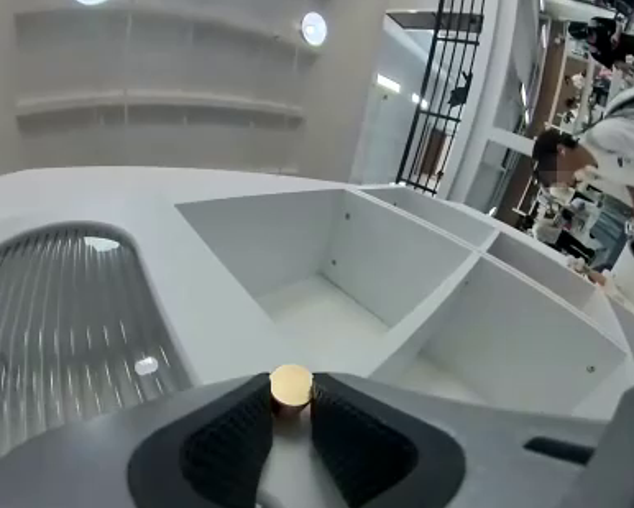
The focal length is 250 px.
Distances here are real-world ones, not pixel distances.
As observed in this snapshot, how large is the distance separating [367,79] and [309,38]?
73.85 inches

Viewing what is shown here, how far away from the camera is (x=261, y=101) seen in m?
4.596

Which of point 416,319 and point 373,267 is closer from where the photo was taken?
point 416,319

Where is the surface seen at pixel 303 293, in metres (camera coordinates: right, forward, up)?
(-0.032, 0.584, -0.094)

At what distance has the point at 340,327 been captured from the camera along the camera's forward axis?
518mm

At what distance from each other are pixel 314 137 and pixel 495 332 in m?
5.952

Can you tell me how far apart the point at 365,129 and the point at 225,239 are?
18.899ft

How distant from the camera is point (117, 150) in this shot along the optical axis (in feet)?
10.504

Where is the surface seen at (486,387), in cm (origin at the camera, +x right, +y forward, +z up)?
(33.3, 40.5, -25.2)

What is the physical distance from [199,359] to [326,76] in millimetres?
6170

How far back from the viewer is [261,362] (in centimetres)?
13.0

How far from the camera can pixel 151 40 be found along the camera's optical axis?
2665 millimetres

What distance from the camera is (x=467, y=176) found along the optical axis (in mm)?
3649

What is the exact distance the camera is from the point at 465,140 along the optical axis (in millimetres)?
3475

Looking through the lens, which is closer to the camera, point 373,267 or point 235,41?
point 373,267

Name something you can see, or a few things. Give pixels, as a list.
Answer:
- small gold knob (291, 387)

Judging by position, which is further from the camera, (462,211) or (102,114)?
(102,114)

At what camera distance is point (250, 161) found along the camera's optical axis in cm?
517.3
